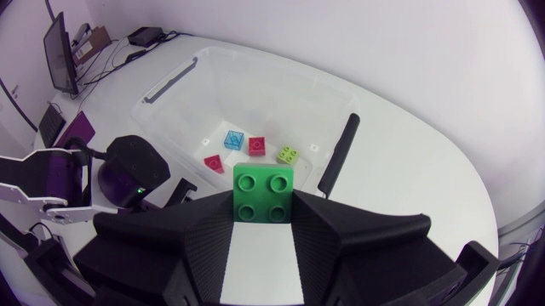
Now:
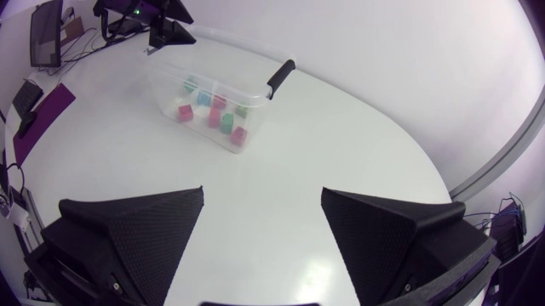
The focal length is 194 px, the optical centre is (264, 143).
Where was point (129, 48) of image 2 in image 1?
[148, 65]
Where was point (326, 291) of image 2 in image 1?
out of view
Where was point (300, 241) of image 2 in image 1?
out of view
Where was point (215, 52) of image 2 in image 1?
[242, 83]
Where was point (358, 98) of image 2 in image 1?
[420, 117]
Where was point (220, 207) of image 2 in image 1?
[256, 286]
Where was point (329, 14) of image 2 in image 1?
[386, 13]
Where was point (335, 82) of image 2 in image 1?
[395, 98]
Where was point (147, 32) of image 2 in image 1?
[171, 42]
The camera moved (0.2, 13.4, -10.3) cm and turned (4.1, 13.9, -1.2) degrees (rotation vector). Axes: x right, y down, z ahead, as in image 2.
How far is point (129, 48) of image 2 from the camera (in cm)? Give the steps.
In image 1: (148, 65)
Lens distortion: too large to triangulate
Estimated depth ≈ 61.7 cm
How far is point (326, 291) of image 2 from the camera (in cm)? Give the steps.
In image 1: out of view, so can't triangulate
Estimated depth ≈ 25.7 cm
